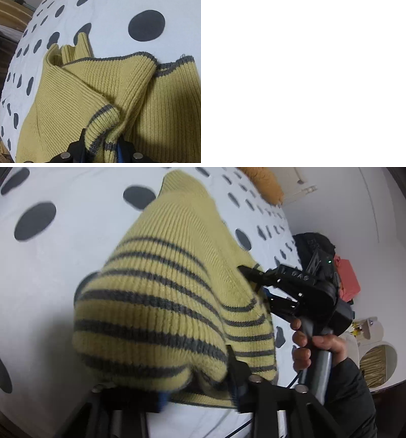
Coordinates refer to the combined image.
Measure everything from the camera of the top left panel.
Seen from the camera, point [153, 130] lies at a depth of 0.098 meters.
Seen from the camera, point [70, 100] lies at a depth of 0.139 meters.
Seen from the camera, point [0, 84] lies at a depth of 1.208 meters.
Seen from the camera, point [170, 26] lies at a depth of 0.141 meters.
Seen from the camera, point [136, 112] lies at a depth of 0.105 meters.
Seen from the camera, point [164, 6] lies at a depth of 0.155 meters.
